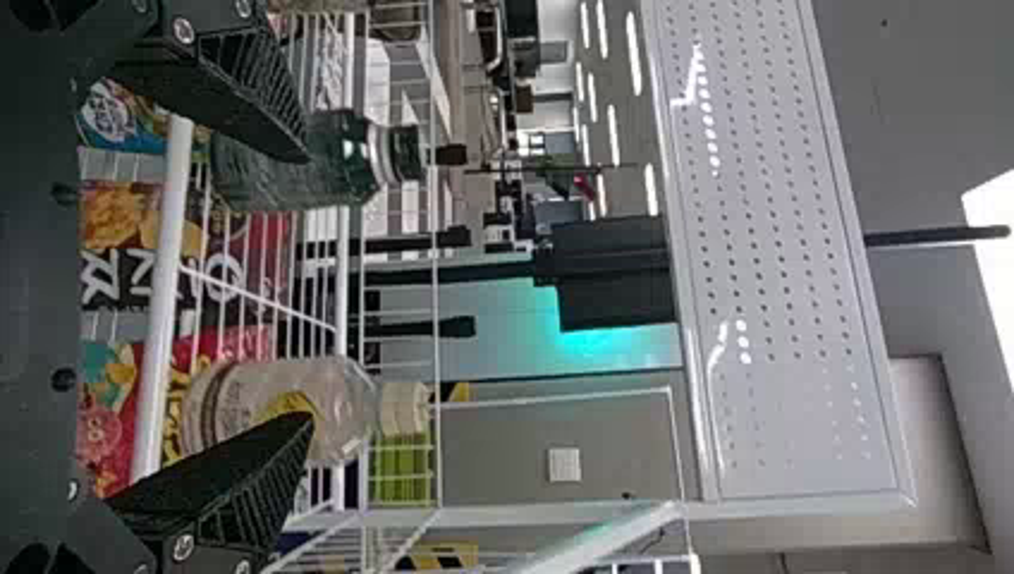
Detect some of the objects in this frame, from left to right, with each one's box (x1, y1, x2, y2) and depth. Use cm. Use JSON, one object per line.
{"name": "clear plastic bottle", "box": [182, 356, 383, 466], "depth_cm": 27.8}
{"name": "white perforated panel", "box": [643, 0, 904, 497], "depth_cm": 49.1}

